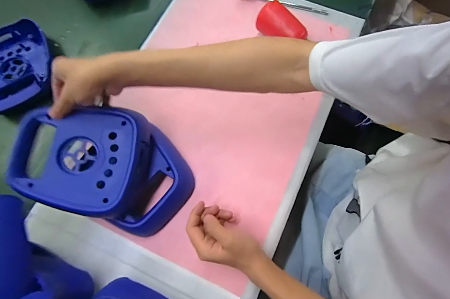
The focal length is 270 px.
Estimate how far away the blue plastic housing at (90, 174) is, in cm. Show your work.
Endpoints: (8, 163), (147, 163)
Real span ~ 21.0 cm
Span in pixels = 147 - 8 = 139 px
Distance from the camera = focal length * real span / span in pixels = 270 * 21.0 / 139 = 40.8 cm
